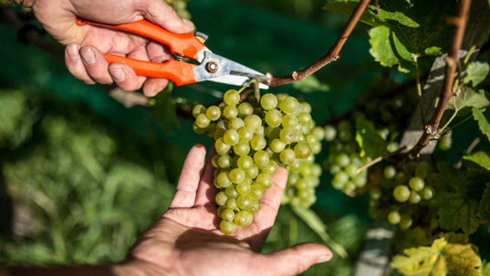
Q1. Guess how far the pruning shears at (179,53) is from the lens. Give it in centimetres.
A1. 52.4 centimetres.

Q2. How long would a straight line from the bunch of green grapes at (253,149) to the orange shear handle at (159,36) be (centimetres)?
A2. 14.1 centimetres.

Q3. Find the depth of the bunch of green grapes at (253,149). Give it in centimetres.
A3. 47.3 centimetres.

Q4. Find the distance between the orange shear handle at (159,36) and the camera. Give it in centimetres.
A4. 52.2 centimetres.

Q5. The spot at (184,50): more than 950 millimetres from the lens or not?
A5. No.

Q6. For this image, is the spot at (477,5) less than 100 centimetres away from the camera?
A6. Yes.

